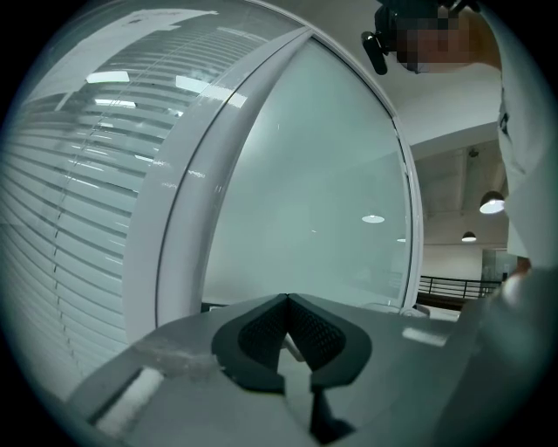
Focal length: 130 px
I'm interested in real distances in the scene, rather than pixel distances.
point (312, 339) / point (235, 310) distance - 52 mm.
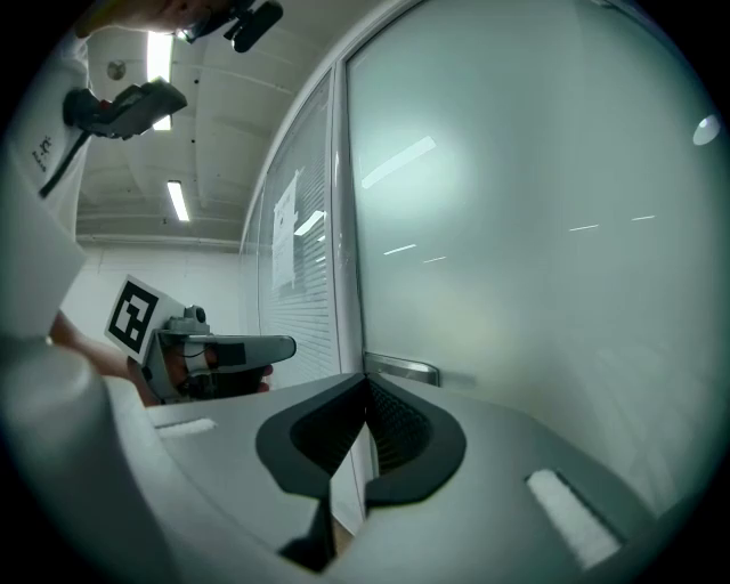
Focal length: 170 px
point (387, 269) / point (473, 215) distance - 175 mm.
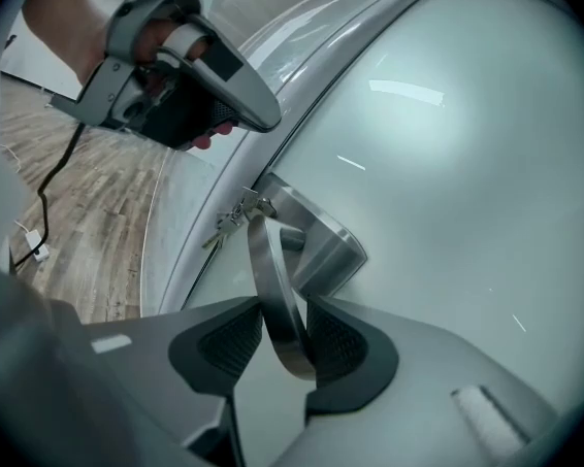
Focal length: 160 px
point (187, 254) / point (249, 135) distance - 220 mm.
